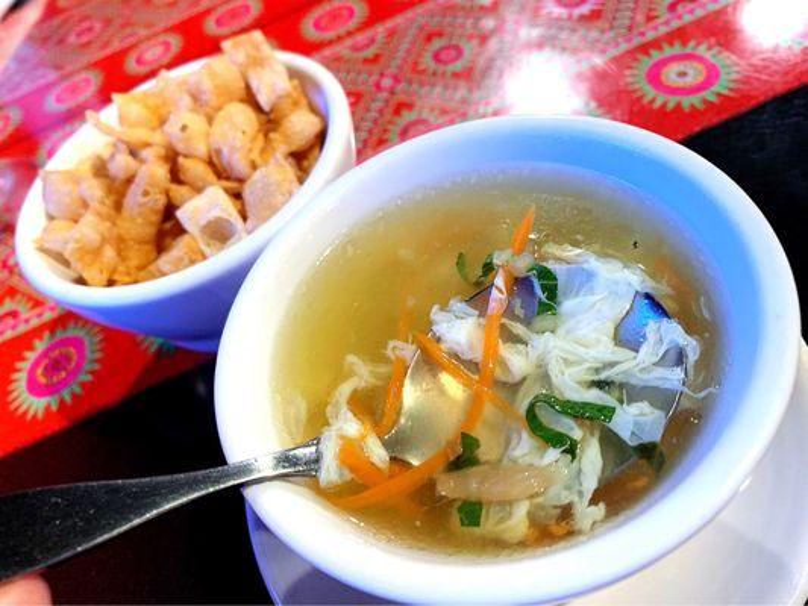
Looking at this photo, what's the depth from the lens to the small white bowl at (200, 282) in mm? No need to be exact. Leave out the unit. 323
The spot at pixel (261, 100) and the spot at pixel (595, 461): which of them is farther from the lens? spot at pixel (261, 100)
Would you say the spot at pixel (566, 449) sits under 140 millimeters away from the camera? No.
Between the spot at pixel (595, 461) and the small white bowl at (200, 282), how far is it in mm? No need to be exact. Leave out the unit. 124
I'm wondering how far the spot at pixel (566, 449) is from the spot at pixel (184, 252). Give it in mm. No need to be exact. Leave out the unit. 134
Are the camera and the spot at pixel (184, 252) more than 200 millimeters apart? Yes.
